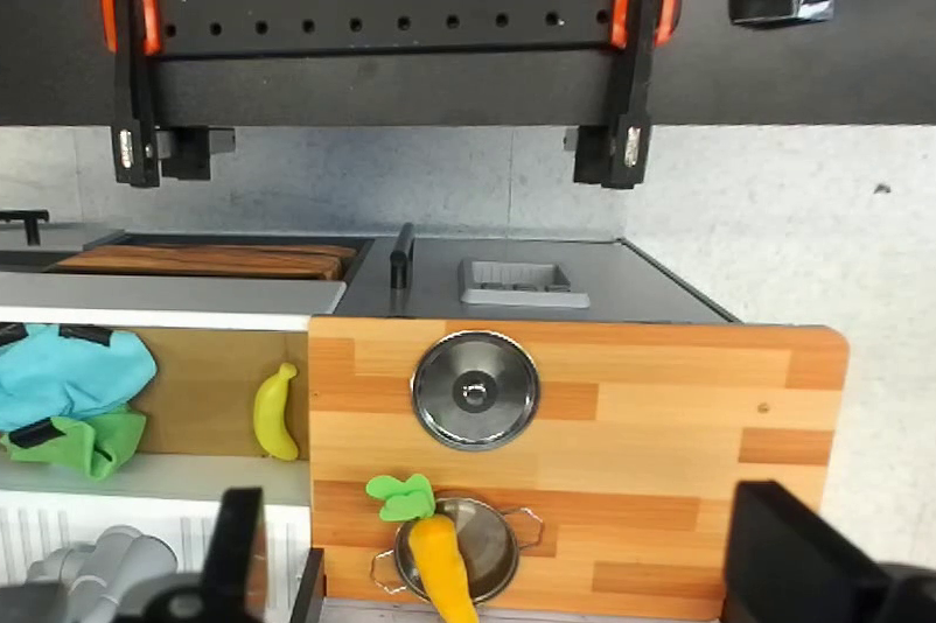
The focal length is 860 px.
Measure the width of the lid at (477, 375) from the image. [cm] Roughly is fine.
about 9 centimeters

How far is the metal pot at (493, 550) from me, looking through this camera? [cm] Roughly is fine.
about 68 centimeters

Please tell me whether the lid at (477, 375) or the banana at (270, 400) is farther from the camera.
the banana

